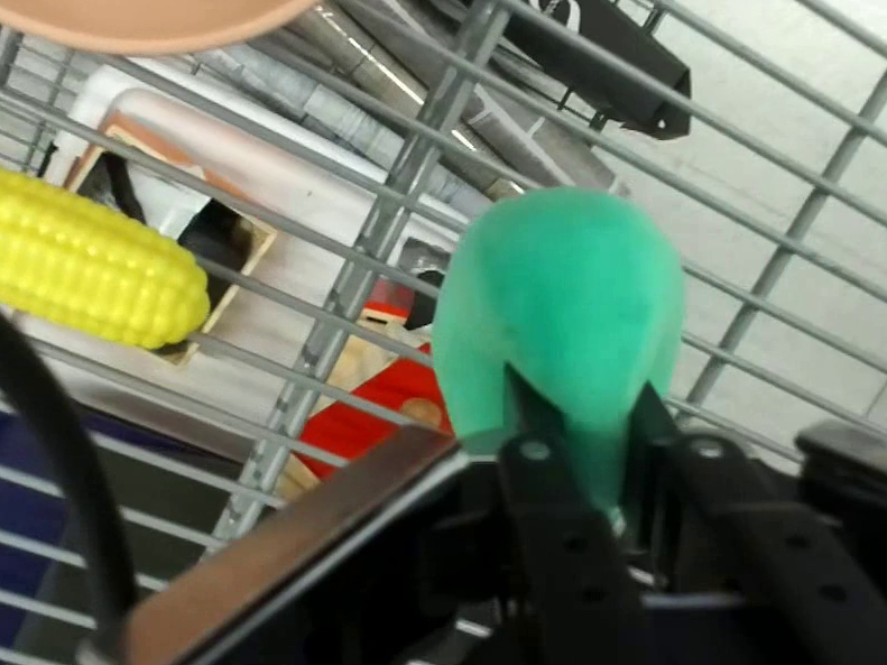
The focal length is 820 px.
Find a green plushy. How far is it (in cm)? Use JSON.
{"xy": [560, 302], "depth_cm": 16.6}
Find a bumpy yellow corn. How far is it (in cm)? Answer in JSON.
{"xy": [57, 257], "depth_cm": 20.7}
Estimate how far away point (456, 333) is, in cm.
18.2
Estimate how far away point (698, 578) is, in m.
0.113
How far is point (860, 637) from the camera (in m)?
0.080
